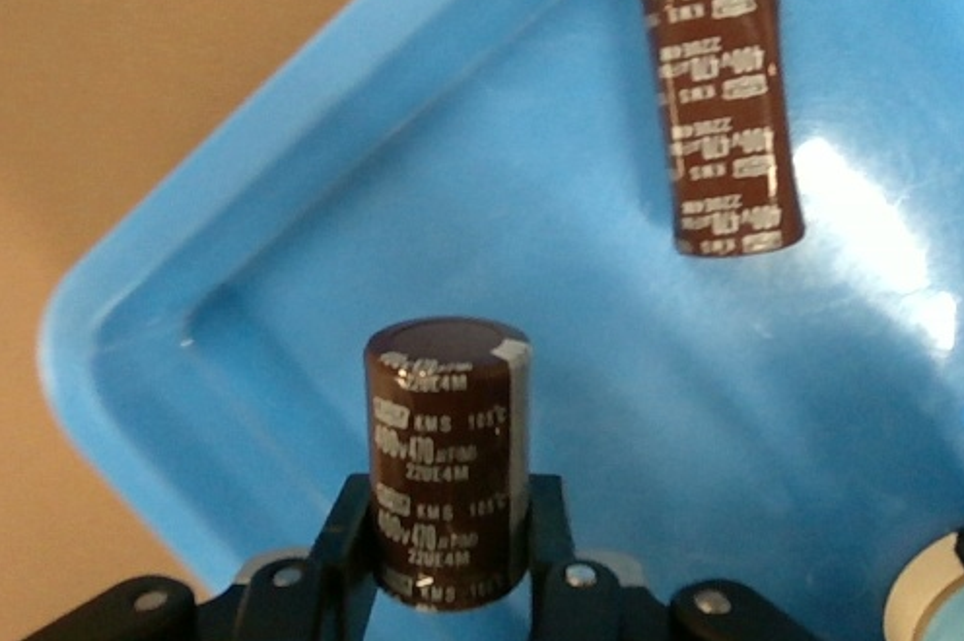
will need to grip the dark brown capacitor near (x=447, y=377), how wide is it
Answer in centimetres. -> about 2.7 cm
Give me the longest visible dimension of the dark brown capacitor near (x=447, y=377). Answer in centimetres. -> about 5.0 cm
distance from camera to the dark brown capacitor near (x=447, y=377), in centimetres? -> about 11.8 cm
